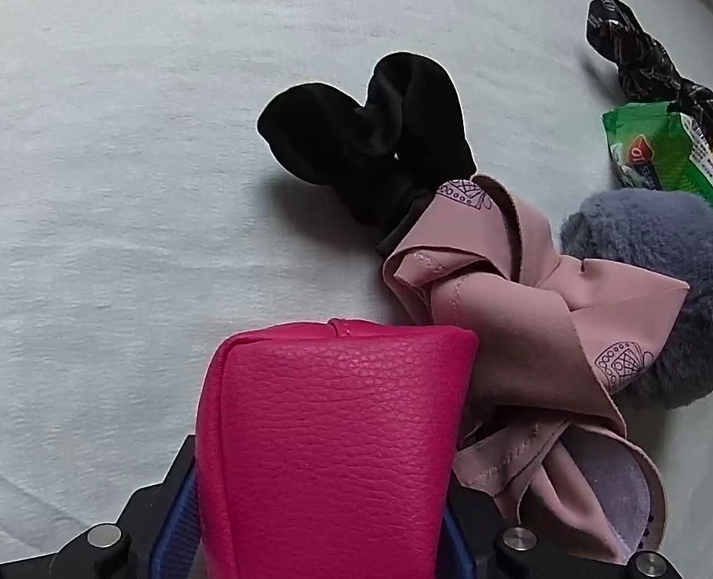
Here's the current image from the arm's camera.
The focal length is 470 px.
Query: What's nearer the camera in this picture, the dusty-pink fabric bow at <527, 321> or the black patterned braid at <640, 57>? Reply in plain English.
Result: I'd say the dusty-pink fabric bow.
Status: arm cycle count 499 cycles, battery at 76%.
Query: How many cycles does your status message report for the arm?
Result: The status message reports 499 cycles.
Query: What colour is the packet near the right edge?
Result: The packet is mostly green.
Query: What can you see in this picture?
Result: Your gripper is at a hot-pink leathery item, with a knotted dusty-pink cloth, a black fabric loop, a fluffy grey ball, a green packet and a twisted black patterned item on a white sheet.
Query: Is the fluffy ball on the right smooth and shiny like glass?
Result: No, it's furry.
Query: Of the two, the white bed sheet at <10, 171> and the hot-pink leather pouch at <335, 512>, which one is farther back? Reply in plain English.
Result: The white bed sheet is further.
Query: How far away from the viewer does the black velvet scrunchie at <374, 132> sit? Reply in plain English.
Result: It's 13.3cm away.
